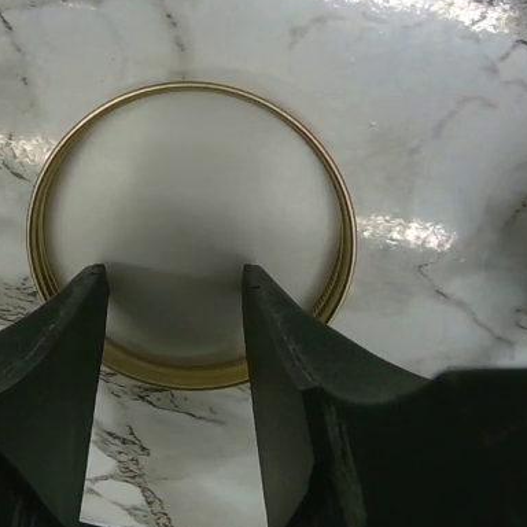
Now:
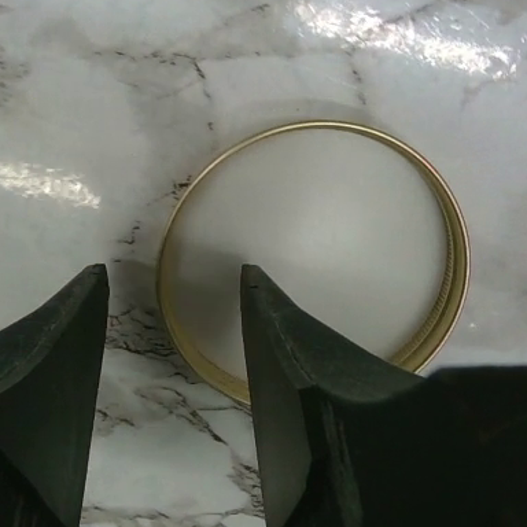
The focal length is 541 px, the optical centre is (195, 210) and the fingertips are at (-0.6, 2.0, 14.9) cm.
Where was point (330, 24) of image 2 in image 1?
out of view
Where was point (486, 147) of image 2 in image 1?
[322, 93]
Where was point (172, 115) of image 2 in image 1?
out of view
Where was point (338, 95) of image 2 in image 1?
[154, 42]
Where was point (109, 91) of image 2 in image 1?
out of view
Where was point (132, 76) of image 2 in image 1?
out of view
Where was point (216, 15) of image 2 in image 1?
out of view
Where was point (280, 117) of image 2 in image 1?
[97, 69]
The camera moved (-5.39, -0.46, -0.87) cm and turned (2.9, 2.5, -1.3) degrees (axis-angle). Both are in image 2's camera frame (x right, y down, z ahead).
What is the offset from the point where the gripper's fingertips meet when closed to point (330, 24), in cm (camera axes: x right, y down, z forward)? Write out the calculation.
Same point in image 1: out of view, so can't triangulate
Depth by eye ≈ 14.0 cm
Right of the camera = (x - centre x) × depth / focal length = (330 - 195) × 14.0 / 541 = 3.5 cm
Down from the camera = (y - centre y) × depth / focal length = (24 - 210) × 14.0 / 541 = -4.8 cm
From the fingertips = (right, down, depth) - fingertips = (3.5, -4.8, 14.0) - (-0.6, 2.0, 14.9) = (4.1, -6.8, -0.9) cm
Between the fingers? no
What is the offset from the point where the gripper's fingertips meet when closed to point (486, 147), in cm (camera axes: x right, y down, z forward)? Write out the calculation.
Same point in image 1: (322, 93)
Lens distortion: small
Without the rotation = (322, 93) rotated by (-2.9, -2.5, 1.3) degrees = (299, 125)
Parallax in x = 299 - 486 = -187 px
Pixels from centre = 299 - 195 = 104 px
Depth = (focal length × move right - pixels from centre × move ahead) / parallax = (541 × (-5.39) - 104 × (-0.87)) / (-187) = (-2915.99 - (-90.48)) / (-187) = -2825.51 / (-187) = 15.1 cm
Right of the camera = (x - centre x) × depth / focal length = (486 - 195) × 15.1 / 541 = 8.1 cm
Down from the camera = (y - centre y) × depth / focal length = (147 - 210) × 15.1 / 541 = -1.8 cm
From the fingertips = (right, down, depth) - fingertips = (8.1, -1.8, 15.1) - (-0.6, 2.0, 14.9) = (8.7, -3.8, 0.2) cm
Between the fingers? no
